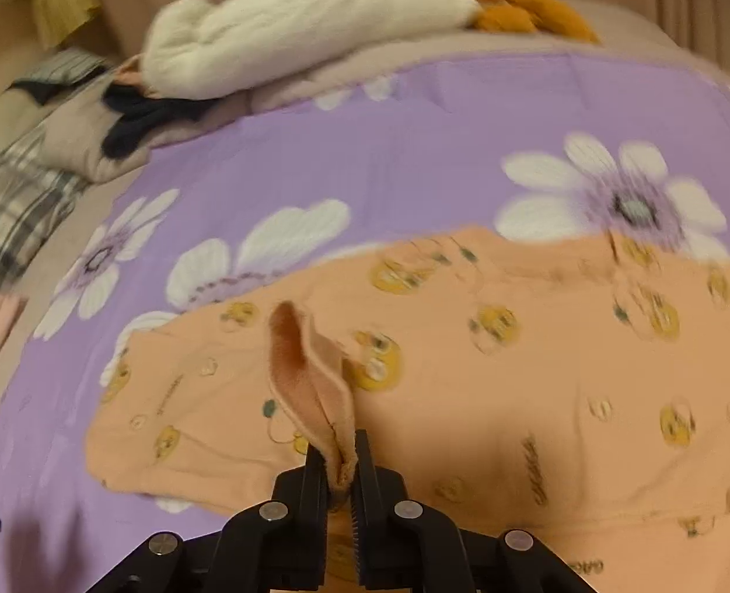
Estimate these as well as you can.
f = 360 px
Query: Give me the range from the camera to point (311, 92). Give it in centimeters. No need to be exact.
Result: 47 centimeters
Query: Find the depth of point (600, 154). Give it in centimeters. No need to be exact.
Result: 28 centimeters
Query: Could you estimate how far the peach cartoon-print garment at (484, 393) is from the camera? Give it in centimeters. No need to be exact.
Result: 16 centimeters
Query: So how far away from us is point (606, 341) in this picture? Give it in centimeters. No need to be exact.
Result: 16 centimeters
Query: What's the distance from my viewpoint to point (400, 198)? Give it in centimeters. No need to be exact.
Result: 29 centimeters
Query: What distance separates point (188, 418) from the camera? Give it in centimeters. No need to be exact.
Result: 18 centimeters
